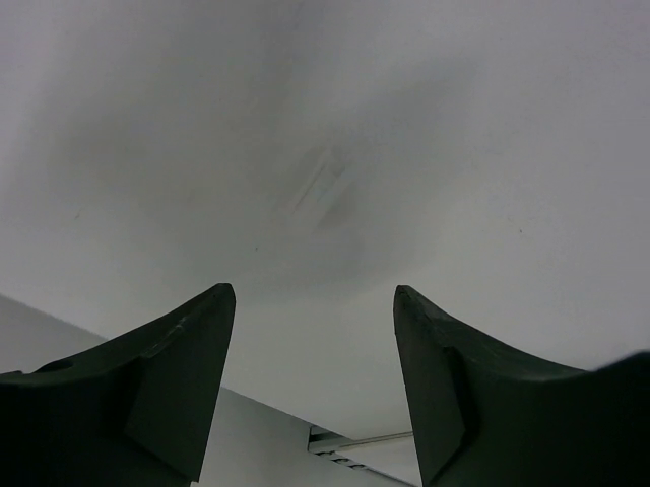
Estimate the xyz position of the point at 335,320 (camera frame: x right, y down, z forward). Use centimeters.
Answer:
(0.5, 4.4, 24.3)

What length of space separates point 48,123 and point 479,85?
16.1 cm

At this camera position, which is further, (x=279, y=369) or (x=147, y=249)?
(x=279, y=369)

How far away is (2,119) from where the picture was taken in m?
0.15

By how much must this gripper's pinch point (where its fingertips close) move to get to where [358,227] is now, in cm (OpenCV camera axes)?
(2.0, -2.6, 3.0)

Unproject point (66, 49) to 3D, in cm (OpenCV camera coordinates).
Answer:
(-8.7, -6.6, 13.0)

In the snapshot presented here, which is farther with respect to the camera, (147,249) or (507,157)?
(147,249)

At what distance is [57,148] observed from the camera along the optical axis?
0.537ft

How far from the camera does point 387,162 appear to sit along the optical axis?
0.15 metres

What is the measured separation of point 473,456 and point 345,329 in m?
0.18

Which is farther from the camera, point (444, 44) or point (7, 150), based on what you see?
point (7, 150)

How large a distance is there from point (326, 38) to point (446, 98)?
0.141 ft

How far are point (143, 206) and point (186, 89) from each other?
0.07 meters

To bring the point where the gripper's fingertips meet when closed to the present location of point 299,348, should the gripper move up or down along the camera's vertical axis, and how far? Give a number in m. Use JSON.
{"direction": "down", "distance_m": 0.053}

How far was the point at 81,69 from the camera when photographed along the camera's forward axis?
0.443 feet

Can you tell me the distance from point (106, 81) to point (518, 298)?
208mm

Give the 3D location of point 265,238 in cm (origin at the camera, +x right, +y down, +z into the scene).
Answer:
(-3.0, -0.5, 19.2)

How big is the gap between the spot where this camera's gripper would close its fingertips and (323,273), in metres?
0.06

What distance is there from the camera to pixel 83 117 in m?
0.15

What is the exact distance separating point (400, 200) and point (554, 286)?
0.10 m

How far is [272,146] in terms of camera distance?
0.15 meters

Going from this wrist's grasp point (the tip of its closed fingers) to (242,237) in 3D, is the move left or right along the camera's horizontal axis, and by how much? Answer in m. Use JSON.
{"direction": "left", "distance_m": 0.036}

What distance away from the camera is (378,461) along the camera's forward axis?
45.7 cm

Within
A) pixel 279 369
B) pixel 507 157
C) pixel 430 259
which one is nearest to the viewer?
pixel 507 157

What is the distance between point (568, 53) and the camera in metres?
0.11

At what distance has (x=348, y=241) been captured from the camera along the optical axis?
0.19 meters

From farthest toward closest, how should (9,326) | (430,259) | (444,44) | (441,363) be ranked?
(9,326) > (430,259) > (444,44) > (441,363)
